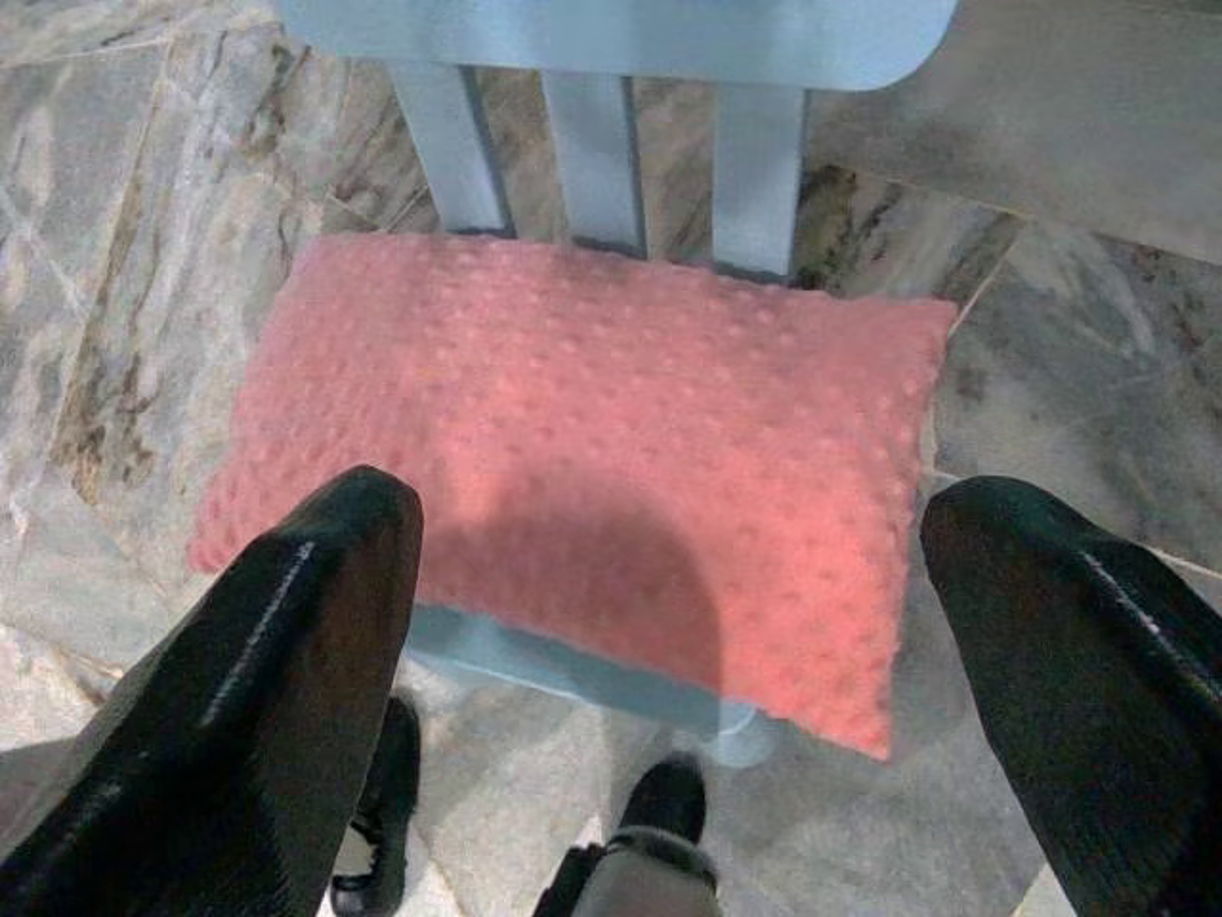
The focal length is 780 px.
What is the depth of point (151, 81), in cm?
109.6
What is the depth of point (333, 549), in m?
0.073
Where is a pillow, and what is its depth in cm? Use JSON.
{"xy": [590, 470], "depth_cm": 38.7}
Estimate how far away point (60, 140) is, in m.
1.094
